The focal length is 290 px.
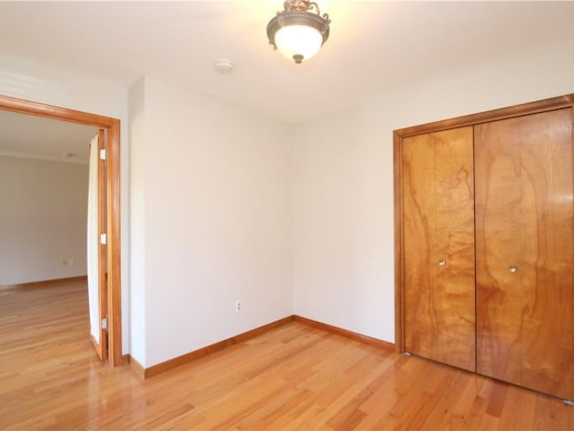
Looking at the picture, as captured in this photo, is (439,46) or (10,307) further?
(10,307)

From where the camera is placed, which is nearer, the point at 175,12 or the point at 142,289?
the point at 175,12

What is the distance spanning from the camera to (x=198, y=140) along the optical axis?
2765 millimetres

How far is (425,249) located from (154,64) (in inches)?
106

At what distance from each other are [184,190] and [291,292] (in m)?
1.84

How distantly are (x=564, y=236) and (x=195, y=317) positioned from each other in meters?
3.00

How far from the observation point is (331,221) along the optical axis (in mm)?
3302

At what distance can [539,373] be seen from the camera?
205 cm

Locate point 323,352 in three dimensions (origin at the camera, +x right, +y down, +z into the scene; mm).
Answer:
(355, 1321, 2820)

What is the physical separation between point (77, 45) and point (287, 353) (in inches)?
116

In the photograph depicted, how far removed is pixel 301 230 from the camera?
363 centimetres

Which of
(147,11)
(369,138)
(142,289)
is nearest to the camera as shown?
(147,11)

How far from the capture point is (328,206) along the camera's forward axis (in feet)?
10.9

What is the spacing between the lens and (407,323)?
2.72m

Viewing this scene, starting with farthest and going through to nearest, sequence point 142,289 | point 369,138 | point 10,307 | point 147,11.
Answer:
point 10,307, point 369,138, point 142,289, point 147,11

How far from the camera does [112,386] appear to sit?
7.65 feet

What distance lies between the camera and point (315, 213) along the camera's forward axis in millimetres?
3474

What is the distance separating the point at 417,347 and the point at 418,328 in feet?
0.59

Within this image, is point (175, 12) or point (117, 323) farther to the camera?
point (117, 323)

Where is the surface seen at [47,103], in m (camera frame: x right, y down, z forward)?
(-1.82, -0.86, 2.34)

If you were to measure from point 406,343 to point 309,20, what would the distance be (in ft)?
8.91

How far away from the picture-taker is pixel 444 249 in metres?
2.50

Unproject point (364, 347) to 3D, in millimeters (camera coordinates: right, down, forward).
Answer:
(778, 1315, 2893)
